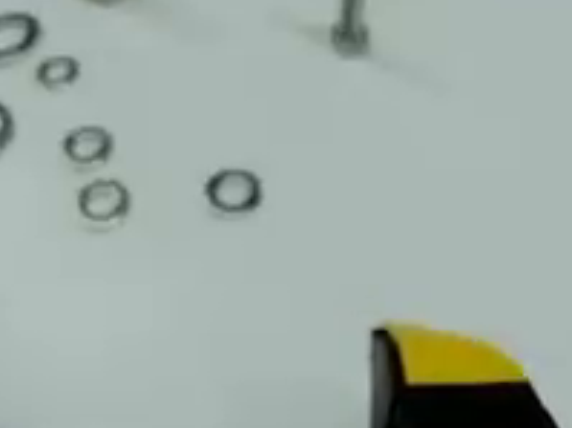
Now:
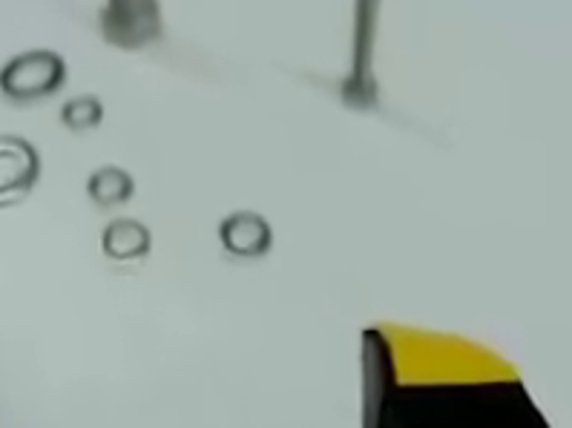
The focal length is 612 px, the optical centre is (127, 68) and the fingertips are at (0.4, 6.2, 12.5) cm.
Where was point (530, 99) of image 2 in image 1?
[526, 46]
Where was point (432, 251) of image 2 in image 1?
[431, 204]
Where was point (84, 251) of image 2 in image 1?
[60, 212]
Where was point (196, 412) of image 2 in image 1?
[184, 382]
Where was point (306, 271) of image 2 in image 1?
[298, 229]
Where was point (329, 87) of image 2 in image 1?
[317, 36]
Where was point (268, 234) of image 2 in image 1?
[258, 189]
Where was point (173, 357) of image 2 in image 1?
[158, 323]
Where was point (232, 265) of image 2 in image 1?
[220, 223]
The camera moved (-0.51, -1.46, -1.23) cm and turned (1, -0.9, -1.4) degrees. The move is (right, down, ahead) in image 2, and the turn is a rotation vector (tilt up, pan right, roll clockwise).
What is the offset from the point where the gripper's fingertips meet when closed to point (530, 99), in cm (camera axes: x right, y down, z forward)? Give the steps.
In image 1: (526, 46)
Lens distortion: too large to triangulate
Estimated depth ≈ 23.2 cm
Right of the camera ≈ 18.1 cm
Down from the camera ≈ 1.4 cm
From the fingertips = (right, down, depth) - fingertips = (18.1, 1.4, 23.2) - (0.4, 6.2, 12.5) = (17.7, -4.8, 10.7) cm
Is that point where the fingertips would close? no
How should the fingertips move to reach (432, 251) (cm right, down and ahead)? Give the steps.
In image 1: (431, 204)
Lens distortion: too large to triangulate
Estimated depth ≈ 19.1 cm
Right of the camera ≈ 10.8 cm
Down from the camera ≈ 6.5 cm
From the fingertips = (right, down, depth) - fingertips = (10.8, 6.5, 19.1) - (0.4, 6.2, 12.5) = (10.4, 0.3, 6.6) cm
Is that point where the fingertips would close? no
